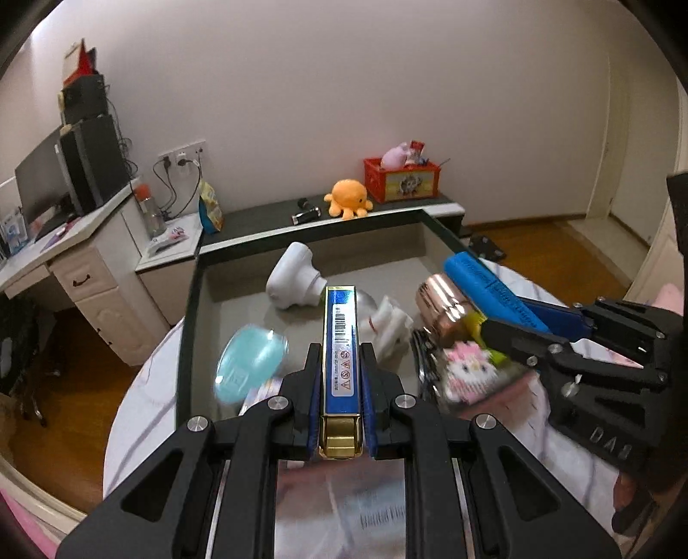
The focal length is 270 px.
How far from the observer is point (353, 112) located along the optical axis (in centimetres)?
104.7

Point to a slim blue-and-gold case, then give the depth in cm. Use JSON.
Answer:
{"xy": [341, 339], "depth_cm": 10.9}

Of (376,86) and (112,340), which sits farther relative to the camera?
(376,86)

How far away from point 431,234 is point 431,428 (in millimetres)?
278

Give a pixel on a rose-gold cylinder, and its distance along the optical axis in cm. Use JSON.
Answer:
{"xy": [443, 303], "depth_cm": 21.6}

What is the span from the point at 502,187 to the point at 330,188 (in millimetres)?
1235

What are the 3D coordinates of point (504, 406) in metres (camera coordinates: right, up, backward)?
(0.141, -0.104, -0.173)

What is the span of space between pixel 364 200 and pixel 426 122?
0.61 m

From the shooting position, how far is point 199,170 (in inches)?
39.79

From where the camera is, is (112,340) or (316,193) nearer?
(112,340)

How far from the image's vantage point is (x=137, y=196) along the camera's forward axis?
0.88 m

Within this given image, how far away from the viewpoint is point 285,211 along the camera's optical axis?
3.739 ft

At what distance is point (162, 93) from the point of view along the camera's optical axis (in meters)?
0.74

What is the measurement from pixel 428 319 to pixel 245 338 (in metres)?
0.16

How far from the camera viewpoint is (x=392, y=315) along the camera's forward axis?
0.20m

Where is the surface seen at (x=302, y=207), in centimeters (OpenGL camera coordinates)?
(-15.0, 32.9, -112.2)

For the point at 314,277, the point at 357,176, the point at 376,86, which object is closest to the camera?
the point at 314,277

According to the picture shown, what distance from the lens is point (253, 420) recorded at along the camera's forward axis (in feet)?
0.22

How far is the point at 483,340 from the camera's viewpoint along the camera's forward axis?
125 mm
